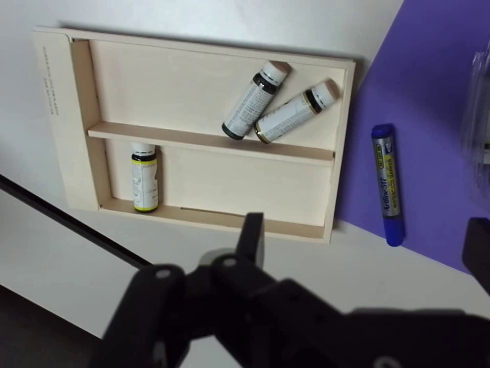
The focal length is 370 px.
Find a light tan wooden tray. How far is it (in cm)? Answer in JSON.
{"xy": [139, 90], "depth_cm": 36.5}
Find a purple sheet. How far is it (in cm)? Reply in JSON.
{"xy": [411, 96], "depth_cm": 33.7}
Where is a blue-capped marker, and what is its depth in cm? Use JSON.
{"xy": [384, 131], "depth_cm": 33.8}
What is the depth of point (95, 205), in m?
0.402
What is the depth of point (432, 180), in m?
0.369
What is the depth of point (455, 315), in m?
0.096
